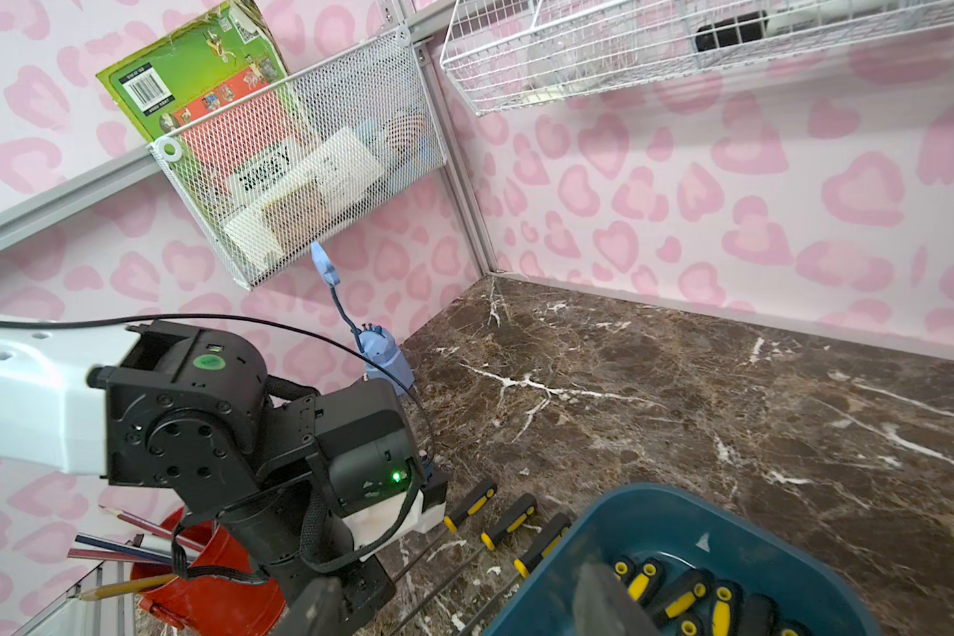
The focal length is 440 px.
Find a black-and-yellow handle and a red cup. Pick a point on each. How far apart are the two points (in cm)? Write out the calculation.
Black-and-yellow handle: at (521, 508), depth ≈ 41.0 cm
Red cup: at (231, 611), depth ≈ 41.1 cm
Gap in the image plane ≈ 28.8 cm
Depth gap = 41.1 - 41.0 = 0.1 cm
Distance = √(gap in the image plane² + depth gap²) = √(28.8² + 0.1²) = 28.8 cm
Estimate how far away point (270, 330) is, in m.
0.69
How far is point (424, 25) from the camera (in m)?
0.63
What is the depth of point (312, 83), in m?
0.54
